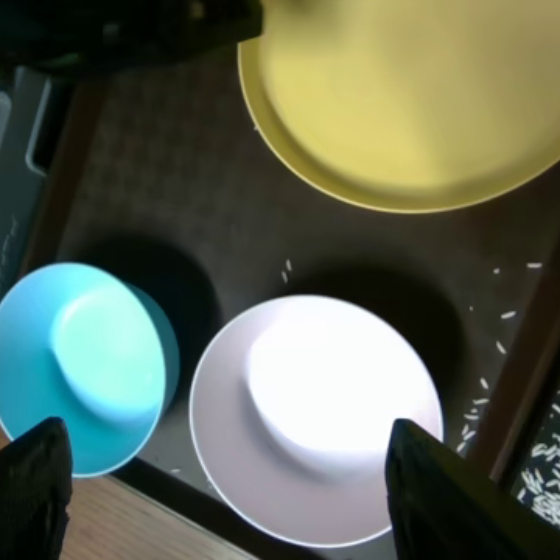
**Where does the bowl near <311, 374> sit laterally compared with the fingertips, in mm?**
Right: 47 mm.

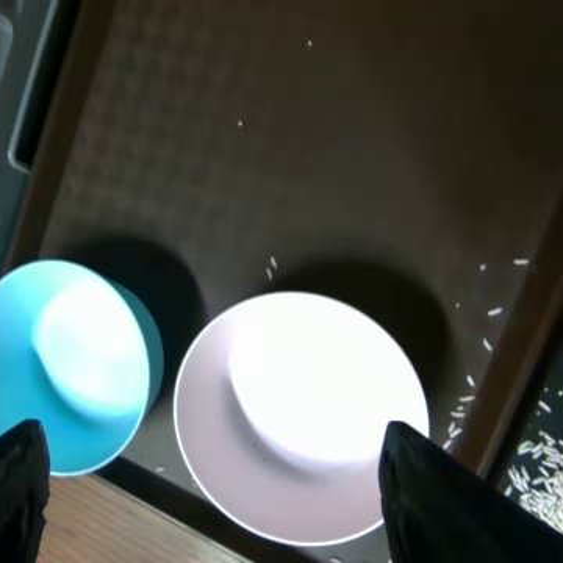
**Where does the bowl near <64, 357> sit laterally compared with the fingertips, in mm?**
Left: 94 mm.

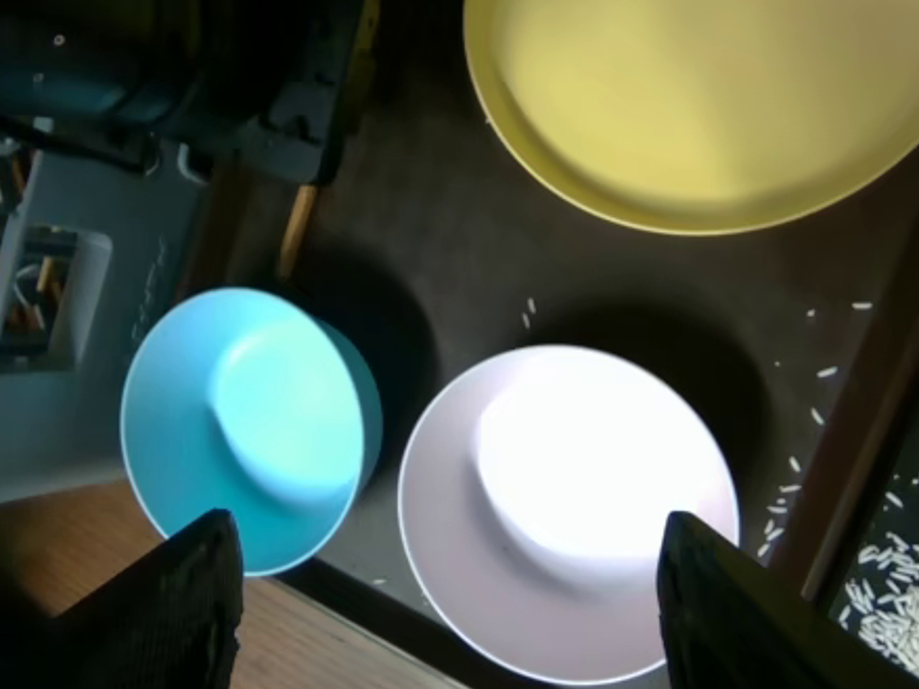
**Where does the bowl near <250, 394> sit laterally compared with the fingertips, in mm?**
Left: 95 mm.

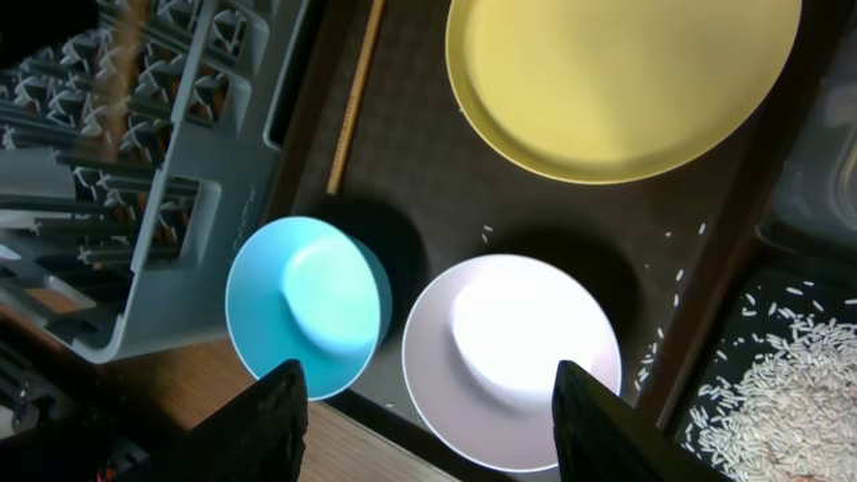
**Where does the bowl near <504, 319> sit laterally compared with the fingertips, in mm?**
Right: 49 mm.

